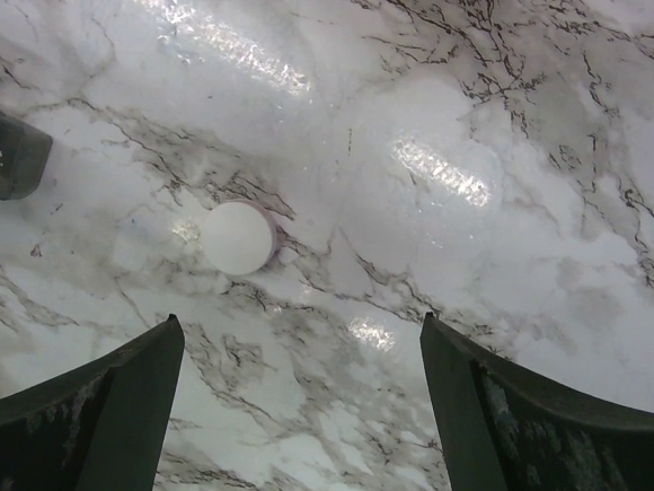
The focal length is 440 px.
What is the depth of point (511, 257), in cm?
22.9
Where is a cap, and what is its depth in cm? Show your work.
Location: (237, 238)
Edge pixels: (212, 209), (265, 263)
Span in the image = sqrt((265 - 212)^2 + (263 - 209)^2) = 76 px
True span ≈ 3.9 cm
Distance = focal length * true span / span in the image = 440 * 3.9 / 76 = 22.6 cm
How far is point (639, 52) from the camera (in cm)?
20.2
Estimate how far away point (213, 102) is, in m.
0.227
